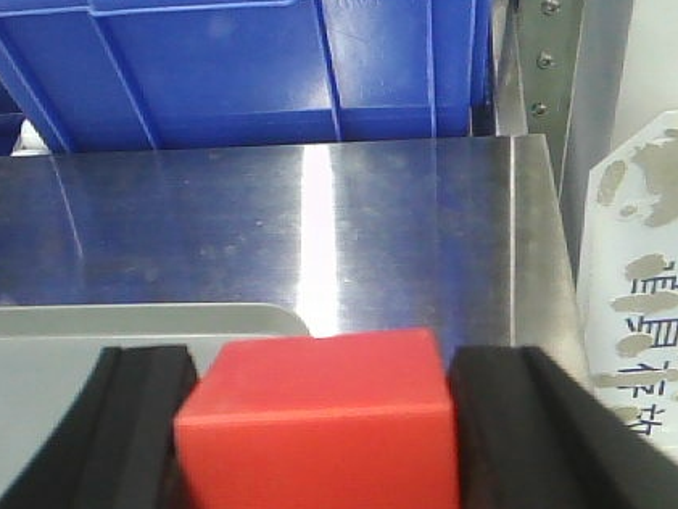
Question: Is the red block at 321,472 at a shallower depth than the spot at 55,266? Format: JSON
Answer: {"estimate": true}

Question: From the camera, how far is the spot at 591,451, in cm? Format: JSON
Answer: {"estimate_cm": 8.9}

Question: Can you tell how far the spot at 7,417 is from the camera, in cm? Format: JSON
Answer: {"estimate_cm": 42.5}

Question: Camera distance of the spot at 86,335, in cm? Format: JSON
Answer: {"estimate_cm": 45.2}

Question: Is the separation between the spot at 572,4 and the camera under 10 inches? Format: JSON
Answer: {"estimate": false}

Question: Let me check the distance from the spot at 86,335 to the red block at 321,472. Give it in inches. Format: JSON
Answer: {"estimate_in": 14.9}

